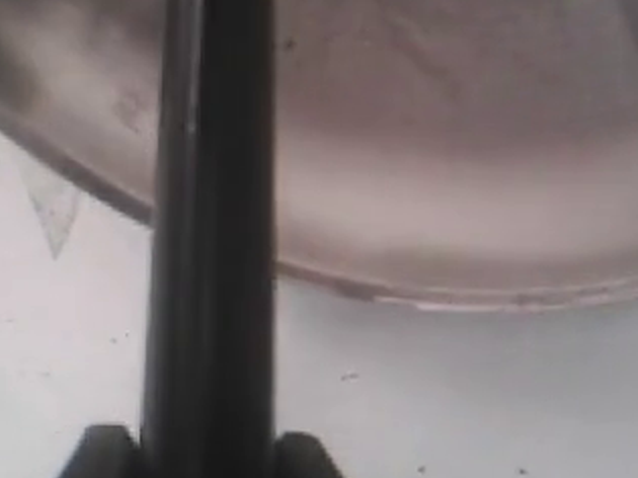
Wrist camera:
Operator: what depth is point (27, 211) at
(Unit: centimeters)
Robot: about 18.2 centimeters
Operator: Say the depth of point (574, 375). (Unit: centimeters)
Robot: about 20.3 centimeters
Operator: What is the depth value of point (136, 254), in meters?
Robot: about 0.186 meters
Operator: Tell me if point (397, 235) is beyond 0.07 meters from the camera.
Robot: yes
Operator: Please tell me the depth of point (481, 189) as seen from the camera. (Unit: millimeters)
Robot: about 177 millimeters
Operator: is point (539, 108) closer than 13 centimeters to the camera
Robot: no
